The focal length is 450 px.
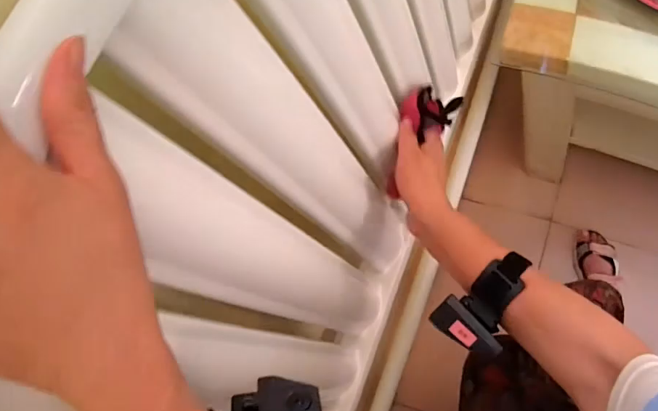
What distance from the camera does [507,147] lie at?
3.320 feet

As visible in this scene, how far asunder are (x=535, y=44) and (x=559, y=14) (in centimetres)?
7.6

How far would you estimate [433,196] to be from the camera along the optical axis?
395mm

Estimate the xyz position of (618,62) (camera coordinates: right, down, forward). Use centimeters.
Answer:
(37.7, -21.6, 49.6)

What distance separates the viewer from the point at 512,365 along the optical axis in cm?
48.0

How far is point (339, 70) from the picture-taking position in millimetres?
344

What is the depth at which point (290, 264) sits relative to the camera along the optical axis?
0.345 meters

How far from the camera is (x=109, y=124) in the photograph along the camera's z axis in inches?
7.12

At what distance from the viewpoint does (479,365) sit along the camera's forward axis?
0.505 m

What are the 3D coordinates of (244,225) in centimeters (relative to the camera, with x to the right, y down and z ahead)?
(-5.5, 1.2, 28.5)

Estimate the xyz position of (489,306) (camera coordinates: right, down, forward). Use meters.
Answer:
(0.136, 0.084, 0.356)

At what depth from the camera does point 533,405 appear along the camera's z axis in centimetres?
44.9

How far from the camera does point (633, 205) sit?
2.854 feet
